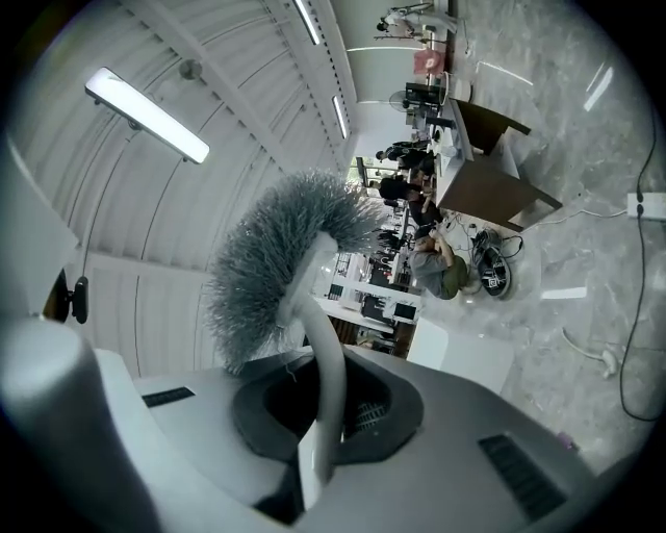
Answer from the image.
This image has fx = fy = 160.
- Quick one: depth of pixel (x=387, y=311) in m? Leave out the unit.
= 2.95
